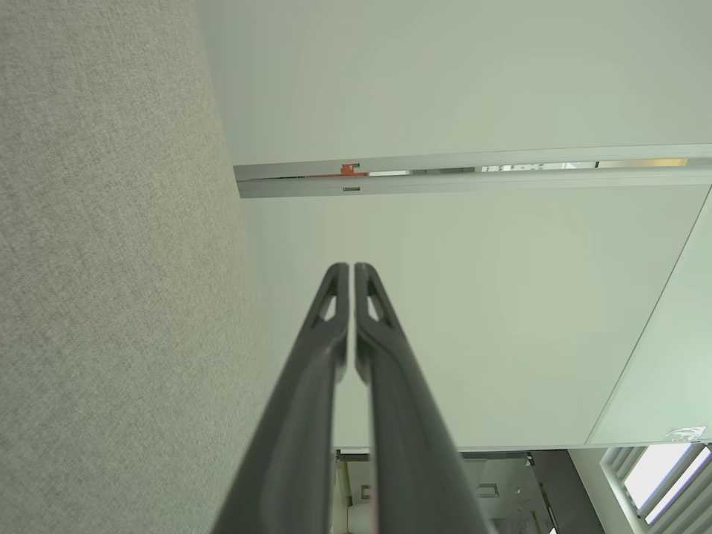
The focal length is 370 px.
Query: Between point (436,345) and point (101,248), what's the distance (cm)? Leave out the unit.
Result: 90.9
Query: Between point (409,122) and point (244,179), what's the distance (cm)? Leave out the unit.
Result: 35.2
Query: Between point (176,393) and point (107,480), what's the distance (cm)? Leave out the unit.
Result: 7.3
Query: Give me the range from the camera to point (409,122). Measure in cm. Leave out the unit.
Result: 67.2
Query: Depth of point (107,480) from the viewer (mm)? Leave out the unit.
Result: 193
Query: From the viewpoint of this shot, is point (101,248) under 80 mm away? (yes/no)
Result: no
